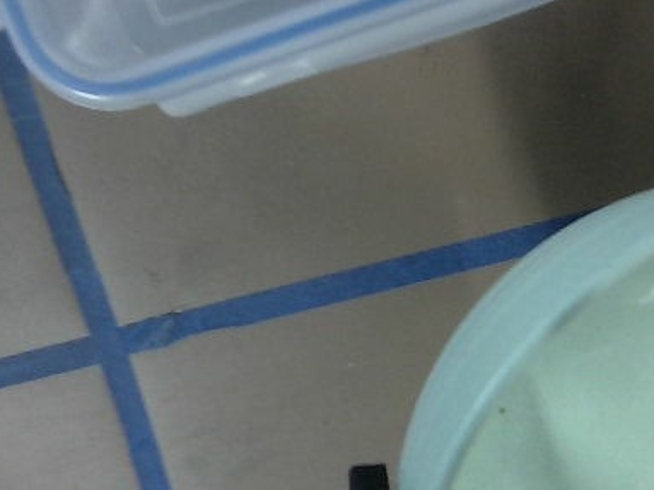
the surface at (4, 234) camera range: 10in.
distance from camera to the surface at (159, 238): 10in.
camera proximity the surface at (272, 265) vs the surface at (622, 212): The surface at (622, 212).
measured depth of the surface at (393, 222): 10in.
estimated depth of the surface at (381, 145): 10in.
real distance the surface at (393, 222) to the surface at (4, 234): 5in.
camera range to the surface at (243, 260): 10in.
